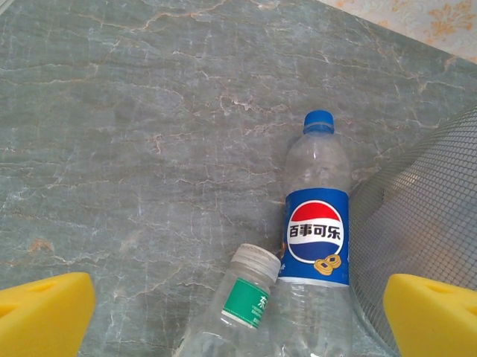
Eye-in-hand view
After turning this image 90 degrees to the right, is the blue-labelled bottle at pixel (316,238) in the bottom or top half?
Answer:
Bottom.
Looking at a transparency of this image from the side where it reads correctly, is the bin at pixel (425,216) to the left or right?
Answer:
Right.
